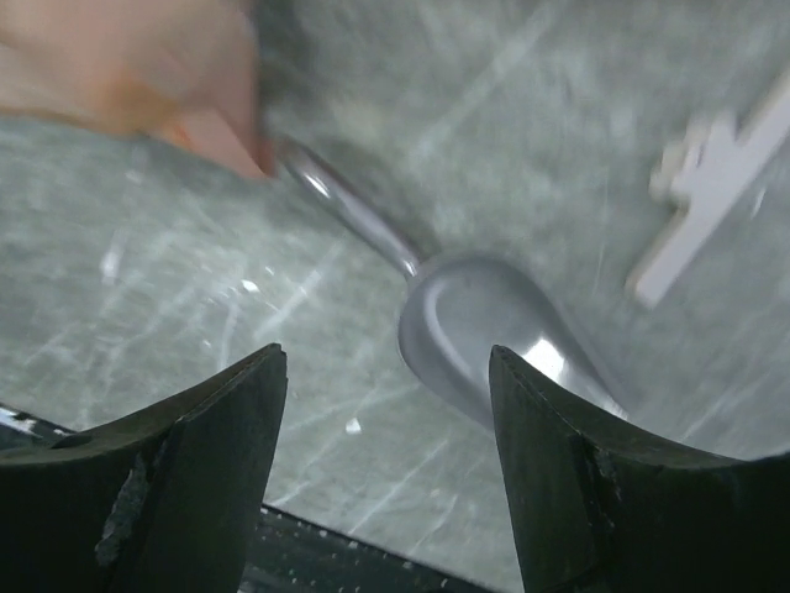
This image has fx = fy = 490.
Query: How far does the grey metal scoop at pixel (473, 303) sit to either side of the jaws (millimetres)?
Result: Right by 45 millimetres.
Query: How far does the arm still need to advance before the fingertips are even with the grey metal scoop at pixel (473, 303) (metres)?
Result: 0.096 metres.
